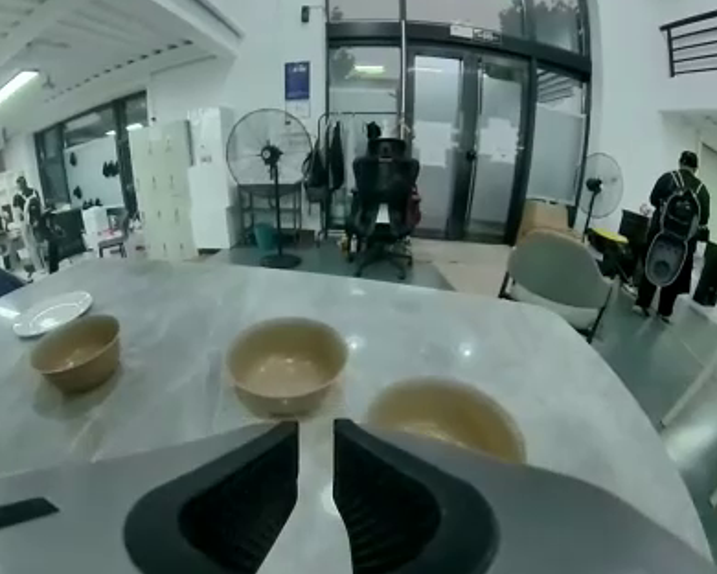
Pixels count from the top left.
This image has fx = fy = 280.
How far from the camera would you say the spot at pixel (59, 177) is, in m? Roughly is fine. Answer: Approximately 3.10m.
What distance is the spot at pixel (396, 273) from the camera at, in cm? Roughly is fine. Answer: Approximately 256cm.
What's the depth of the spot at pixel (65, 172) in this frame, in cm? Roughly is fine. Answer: Approximately 318cm.
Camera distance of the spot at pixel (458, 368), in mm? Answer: Approximately 317mm.
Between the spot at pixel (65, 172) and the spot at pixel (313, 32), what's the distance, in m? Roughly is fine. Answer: Approximately 4.97m.
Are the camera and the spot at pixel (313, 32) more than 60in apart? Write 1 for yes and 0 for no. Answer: 1
